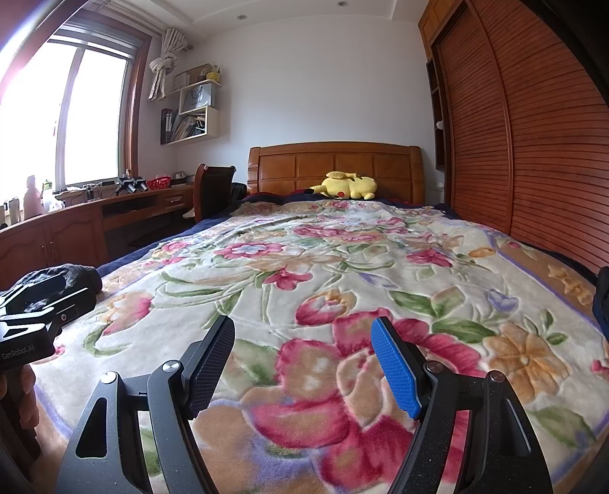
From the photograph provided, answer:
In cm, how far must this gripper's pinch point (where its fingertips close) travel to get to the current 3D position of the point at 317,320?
15.7

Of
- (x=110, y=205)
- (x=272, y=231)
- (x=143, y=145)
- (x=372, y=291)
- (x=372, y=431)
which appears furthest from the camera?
(x=143, y=145)

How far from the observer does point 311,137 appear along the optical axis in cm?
173.5

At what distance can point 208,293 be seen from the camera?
356 mm

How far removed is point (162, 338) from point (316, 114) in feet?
6.338

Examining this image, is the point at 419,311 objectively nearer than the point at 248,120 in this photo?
Yes

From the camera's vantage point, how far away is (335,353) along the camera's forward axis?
220mm

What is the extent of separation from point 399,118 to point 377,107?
0.207 metres

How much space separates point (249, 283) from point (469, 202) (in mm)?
1320

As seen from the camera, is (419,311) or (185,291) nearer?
(419,311)

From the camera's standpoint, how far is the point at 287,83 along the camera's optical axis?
5.261 feet

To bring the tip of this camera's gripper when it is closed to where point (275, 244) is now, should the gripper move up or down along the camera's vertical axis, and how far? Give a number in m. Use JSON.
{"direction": "up", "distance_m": 0.079}

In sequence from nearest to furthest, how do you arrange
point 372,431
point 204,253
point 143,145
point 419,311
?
point 372,431
point 419,311
point 204,253
point 143,145

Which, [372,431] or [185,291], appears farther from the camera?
[185,291]

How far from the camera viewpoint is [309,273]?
0.435 m

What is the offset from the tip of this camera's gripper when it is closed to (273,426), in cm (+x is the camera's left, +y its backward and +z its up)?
(2.4, -0.8, -8.2)

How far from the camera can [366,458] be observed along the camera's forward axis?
0.107m

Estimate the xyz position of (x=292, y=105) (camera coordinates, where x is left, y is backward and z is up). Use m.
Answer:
(0.105, -1.669, 1.271)

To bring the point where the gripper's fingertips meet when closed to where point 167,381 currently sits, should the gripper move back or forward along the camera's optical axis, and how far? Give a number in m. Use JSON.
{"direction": "back", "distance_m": 0.067}

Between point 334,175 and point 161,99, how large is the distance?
1.628 m

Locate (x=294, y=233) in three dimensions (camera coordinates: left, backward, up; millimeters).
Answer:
(33, -773, 84)

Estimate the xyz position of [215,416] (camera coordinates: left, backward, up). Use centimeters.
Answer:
(6.7, -14.1, -11.8)

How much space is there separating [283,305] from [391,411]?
8.19 inches

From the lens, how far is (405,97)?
150.2cm

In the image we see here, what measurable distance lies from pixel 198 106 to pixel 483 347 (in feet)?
7.398

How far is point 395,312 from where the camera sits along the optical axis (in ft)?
0.928

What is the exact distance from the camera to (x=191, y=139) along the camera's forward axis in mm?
1695
